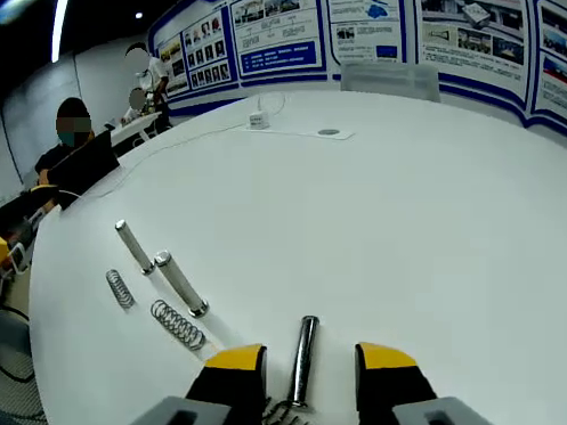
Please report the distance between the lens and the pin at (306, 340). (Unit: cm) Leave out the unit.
12.3
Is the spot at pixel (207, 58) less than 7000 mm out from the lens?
Yes
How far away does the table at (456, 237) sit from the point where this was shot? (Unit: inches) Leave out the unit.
6.9
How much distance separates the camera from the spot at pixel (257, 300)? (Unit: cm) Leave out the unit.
16.3
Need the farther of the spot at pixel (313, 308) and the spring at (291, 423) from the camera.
spot at pixel (313, 308)
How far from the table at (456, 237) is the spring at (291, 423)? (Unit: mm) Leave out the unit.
198
